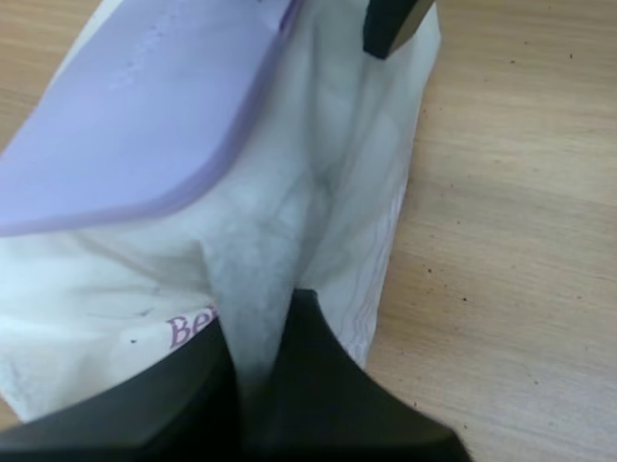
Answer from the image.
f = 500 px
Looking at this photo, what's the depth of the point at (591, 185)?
~18.6 cm.
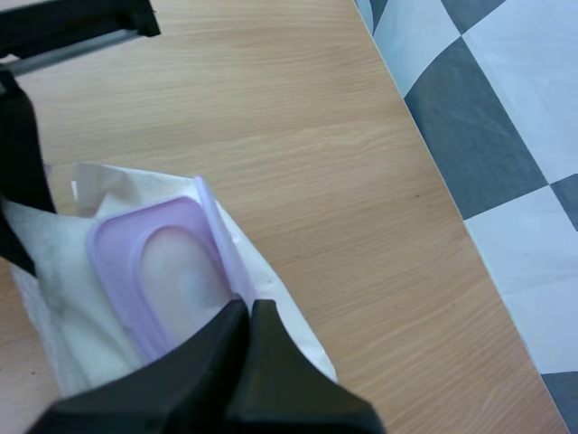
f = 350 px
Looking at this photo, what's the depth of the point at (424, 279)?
~30.8 cm.
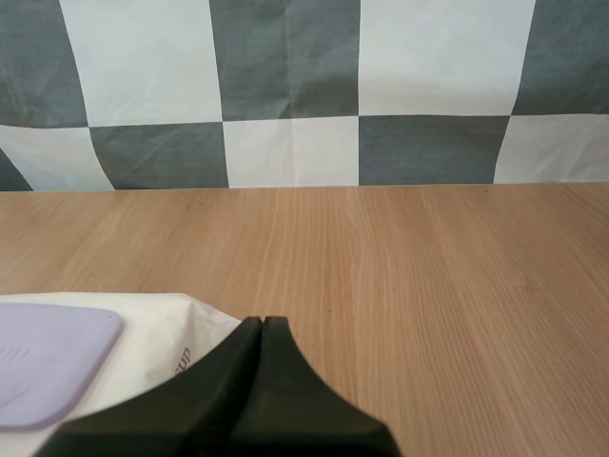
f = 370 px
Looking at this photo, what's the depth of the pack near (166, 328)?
~18.3 cm.
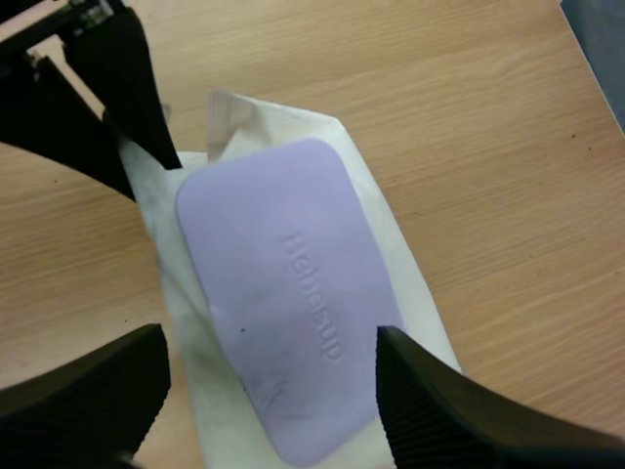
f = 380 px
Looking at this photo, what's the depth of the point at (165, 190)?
~13.0 cm.
